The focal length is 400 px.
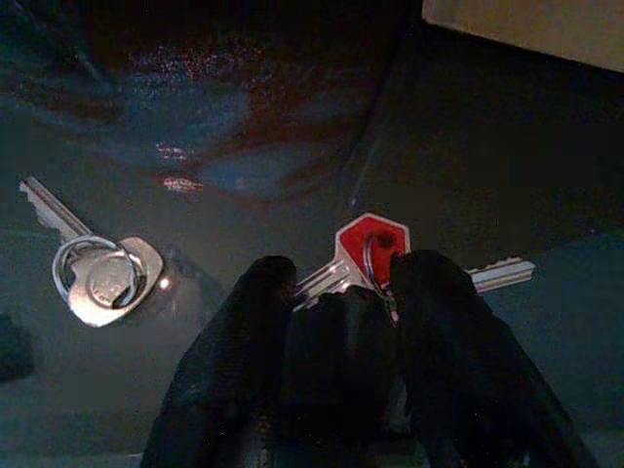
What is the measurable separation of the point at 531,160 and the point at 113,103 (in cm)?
15.5

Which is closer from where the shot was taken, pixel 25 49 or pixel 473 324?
pixel 473 324

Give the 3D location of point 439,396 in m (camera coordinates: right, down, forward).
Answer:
(0.021, 0.028, 0.066)

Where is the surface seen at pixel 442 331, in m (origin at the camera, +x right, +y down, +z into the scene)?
(0.023, 0.017, 0.068)

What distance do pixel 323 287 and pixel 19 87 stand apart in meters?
0.132

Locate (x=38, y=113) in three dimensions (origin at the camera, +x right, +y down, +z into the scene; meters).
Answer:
(-0.099, -0.042, 0.142)

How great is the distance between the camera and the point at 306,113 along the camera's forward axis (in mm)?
146

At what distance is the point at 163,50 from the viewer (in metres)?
0.149

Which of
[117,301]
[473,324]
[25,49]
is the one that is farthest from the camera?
[25,49]

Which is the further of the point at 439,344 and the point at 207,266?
the point at 207,266

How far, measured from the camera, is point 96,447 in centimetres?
11.4

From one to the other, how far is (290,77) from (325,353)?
0.101 m

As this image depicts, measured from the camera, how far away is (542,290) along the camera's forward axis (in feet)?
0.426

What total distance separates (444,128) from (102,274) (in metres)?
0.128

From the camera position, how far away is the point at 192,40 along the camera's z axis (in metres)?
0.150

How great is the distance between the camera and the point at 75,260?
0.123 m

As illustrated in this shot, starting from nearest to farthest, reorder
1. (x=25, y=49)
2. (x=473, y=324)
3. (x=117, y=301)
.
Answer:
(x=473, y=324), (x=117, y=301), (x=25, y=49)

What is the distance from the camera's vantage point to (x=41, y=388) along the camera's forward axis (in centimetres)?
11.8

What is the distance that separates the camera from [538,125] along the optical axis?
14.8 centimetres

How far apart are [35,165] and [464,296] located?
0.472ft

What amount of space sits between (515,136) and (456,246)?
1.97 inches

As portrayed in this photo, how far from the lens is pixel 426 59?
0.154 m
